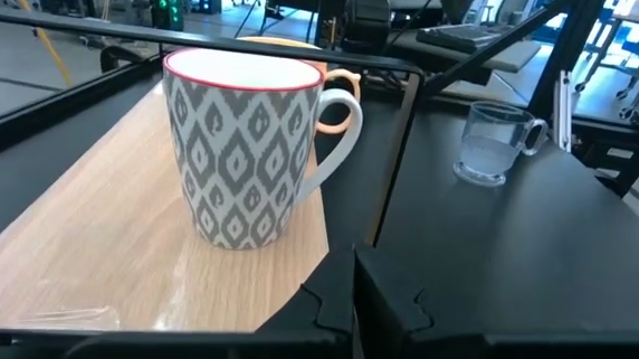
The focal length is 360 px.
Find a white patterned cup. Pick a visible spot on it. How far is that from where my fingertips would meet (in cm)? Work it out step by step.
Where the fingertips would meet: at (353, 260), depth ≈ 11.0 cm
White patterned cup: at (248, 100), depth ≈ 16.8 cm
Ahead = object depth - fingertip depth = 16.8 - 11.0 = 5.8 cm
Right of the fingertips ≈ -4.3 cm
Down from the fingertips ≈ -6.4 cm
Straight-line distance = sqrt(ahead^2 + right^2 + down^2) = sqrt(5.8^2 + (-4.3)^2 + (-6.4)^2) = 9.6 cm
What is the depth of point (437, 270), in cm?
30.0
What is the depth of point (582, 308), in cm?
28.5
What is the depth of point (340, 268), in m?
0.084
